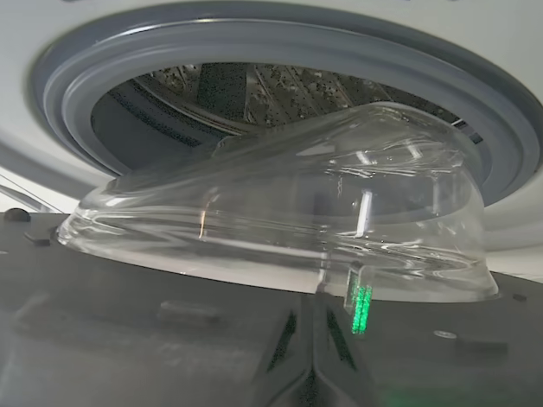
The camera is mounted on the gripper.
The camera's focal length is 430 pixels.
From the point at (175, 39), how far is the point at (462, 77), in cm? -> 10.4 centimetres or so.
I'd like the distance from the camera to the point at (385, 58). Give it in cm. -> It's 15.1 centimetres away.
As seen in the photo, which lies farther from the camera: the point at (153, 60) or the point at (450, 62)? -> It's the point at (153, 60).
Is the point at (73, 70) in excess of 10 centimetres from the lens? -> yep
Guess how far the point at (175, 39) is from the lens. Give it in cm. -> The point at (175, 39) sits about 16.1 centimetres away.
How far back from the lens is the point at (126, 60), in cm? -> It's 17.8 centimetres away.
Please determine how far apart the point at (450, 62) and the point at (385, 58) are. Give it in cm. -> Straight line: 2.3 centimetres.
